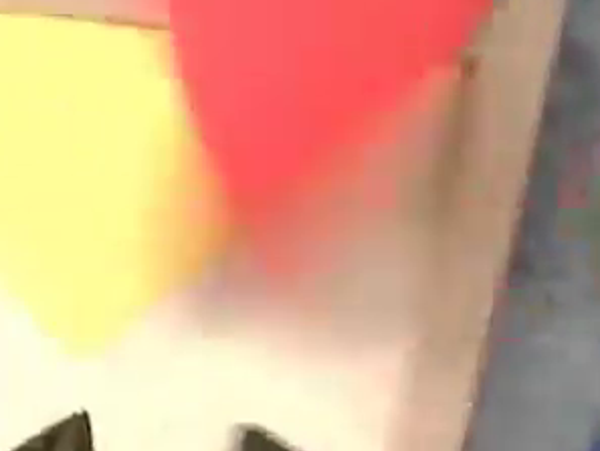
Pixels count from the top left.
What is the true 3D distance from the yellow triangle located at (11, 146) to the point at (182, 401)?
49 millimetres

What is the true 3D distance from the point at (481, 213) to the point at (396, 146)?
15 millimetres

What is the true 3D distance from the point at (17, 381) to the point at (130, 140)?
45 millimetres

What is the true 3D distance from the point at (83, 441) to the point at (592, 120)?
85 millimetres

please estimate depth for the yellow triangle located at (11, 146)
125 millimetres

